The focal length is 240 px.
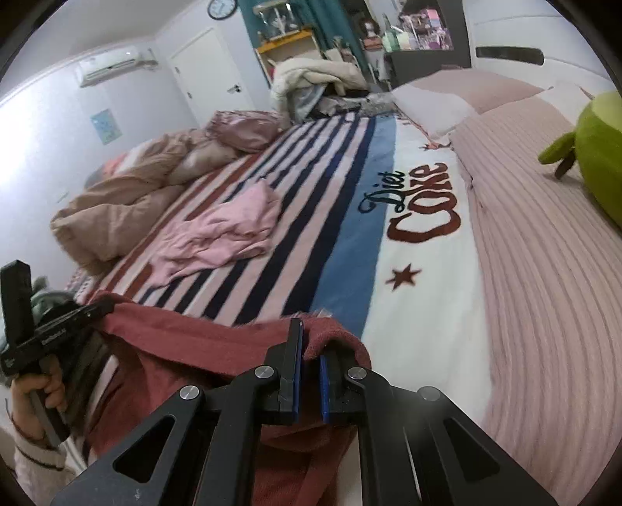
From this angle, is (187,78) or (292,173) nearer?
(292,173)

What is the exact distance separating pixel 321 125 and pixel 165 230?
2.390 feet

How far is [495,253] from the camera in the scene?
0.182 m

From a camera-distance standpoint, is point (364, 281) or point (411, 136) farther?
point (411, 136)

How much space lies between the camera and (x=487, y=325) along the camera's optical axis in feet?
0.540

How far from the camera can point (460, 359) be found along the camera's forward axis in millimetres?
159

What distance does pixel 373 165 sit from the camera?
0.465 m

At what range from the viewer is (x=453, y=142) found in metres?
0.372

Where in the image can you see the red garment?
[187, 335]

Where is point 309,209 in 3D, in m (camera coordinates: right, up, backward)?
(0.007, 0.098, -0.418)

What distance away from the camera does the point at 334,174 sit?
48.9 cm

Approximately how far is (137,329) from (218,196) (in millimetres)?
543

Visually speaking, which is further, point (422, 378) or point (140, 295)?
point (140, 295)

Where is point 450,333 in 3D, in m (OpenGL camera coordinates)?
(0.130, -0.062, -0.180)

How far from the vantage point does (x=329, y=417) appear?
0.202ft

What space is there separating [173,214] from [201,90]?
2977 millimetres

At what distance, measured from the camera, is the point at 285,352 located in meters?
0.087

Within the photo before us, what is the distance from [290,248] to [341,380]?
0.950ft
